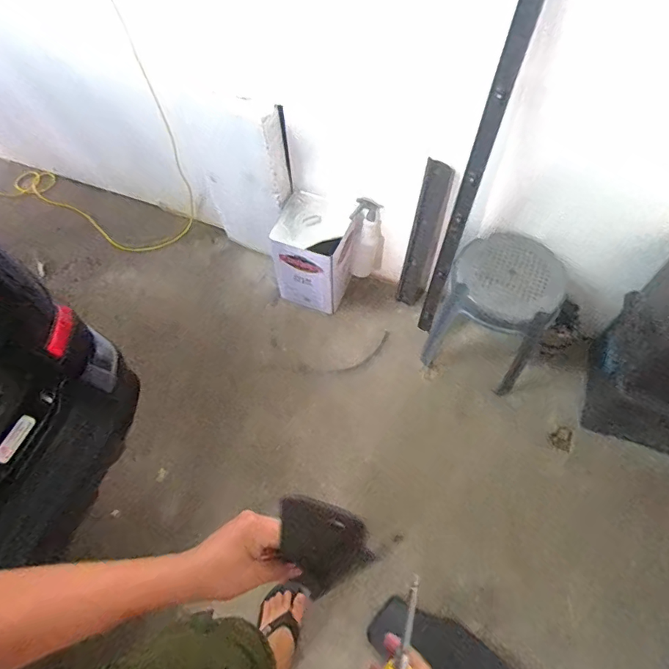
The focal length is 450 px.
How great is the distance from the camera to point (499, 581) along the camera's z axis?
1.30 meters

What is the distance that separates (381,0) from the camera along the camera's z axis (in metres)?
1.32

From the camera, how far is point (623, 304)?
142.2 cm

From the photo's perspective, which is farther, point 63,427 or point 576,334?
point 576,334

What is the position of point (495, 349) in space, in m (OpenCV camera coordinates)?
(0.584, 0.055, 1.646)

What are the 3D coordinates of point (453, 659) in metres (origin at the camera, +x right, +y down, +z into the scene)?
(0.317, 0.863, 1.207)

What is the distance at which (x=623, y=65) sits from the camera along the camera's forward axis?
1267 millimetres

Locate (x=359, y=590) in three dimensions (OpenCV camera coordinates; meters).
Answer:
(0.071, 0.734, 1.302)

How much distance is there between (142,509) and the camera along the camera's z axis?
57.20 inches

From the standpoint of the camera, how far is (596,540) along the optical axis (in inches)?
52.87

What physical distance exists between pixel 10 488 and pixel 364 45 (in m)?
1.48

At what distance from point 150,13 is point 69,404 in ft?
3.93

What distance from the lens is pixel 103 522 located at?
4.631 ft

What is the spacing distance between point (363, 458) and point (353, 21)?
134.5cm

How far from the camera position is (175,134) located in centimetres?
161.9

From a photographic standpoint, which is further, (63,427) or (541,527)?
(541,527)

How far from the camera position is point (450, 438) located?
5.057 feet

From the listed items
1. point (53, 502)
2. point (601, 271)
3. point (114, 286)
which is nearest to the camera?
point (53, 502)

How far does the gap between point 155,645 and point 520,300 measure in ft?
3.74

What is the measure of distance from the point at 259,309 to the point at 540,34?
1.22 meters

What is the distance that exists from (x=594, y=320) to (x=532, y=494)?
2.000ft

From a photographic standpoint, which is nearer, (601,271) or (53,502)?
(53,502)

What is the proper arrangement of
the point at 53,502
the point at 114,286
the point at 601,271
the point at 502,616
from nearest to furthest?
the point at 53,502
the point at 502,616
the point at 601,271
the point at 114,286
